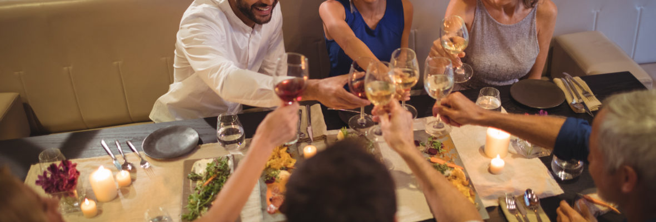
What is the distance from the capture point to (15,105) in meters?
2.69

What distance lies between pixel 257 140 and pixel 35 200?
1.72ft

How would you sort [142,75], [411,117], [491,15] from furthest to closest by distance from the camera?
[142,75]
[491,15]
[411,117]

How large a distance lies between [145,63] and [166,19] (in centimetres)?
33

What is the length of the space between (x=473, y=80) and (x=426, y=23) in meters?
0.63

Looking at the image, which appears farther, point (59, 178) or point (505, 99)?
point (505, 99)

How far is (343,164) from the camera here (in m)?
0.80

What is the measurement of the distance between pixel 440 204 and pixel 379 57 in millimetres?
1440

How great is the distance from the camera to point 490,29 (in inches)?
93.0

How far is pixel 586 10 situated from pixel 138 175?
3.01 metres

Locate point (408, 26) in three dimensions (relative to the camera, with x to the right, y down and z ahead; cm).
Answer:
(48, -50, 263)

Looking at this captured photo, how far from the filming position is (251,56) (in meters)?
2.31

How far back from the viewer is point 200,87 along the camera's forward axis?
222 cm

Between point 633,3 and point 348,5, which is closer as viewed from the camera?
point 348,5

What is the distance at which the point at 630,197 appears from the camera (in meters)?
1.03

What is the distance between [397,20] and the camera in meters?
2.53

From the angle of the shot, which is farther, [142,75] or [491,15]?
[142,75]

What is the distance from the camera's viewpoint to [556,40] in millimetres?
3070

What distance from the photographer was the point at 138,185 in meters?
1.53

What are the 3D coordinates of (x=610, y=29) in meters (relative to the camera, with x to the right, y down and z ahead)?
(1.99, -0.58, 3.13)

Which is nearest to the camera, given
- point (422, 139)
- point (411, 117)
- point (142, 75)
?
point (411, 117)

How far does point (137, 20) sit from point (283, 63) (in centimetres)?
178

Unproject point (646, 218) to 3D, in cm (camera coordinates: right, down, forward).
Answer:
(73, 25, 102)
